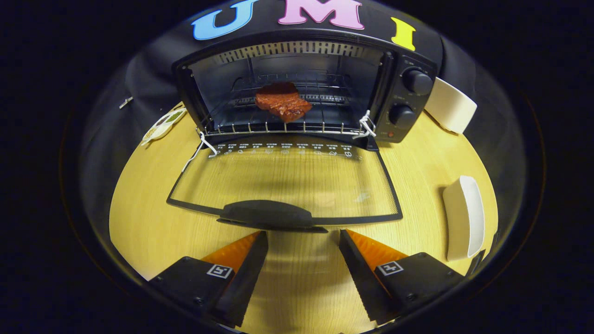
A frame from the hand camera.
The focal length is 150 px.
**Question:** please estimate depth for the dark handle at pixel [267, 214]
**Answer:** 0.153 meters.

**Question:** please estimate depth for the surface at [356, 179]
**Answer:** 0.187 meters.

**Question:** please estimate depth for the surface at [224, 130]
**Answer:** 0.197 meters.

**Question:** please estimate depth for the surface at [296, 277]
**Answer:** 0.114 meters.

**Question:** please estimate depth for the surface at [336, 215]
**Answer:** 0.156 meters.

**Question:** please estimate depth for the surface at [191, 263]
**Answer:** 0.059 meters.

